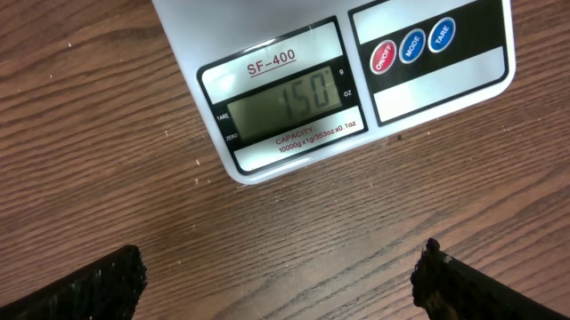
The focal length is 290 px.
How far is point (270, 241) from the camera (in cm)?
17.0
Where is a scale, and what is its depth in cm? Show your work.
Pixel: (317, 75)
Edges: (191, 92), (500, 92)
Apparent size = 500 − 191 = 309 px
Physical size ≈ 15.2 cm
Depth = focal length × physical size ÷ apparent size = 290 × 15.2 ÷ 309 = 14.3 cm
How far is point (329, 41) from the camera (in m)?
0.131
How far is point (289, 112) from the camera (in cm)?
13.9
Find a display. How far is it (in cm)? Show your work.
Pixel: (276, 109)
Edges: (235, 125), (336, 86)
Apparent size = √((336 − 235)² + (125 − 86)²) = 108 px
Physical size ≈ 5.1 cm
Depth = focal length × physical size ÷ apparent size = 290 × 5.1 ÷ 108 = 13.7 cm
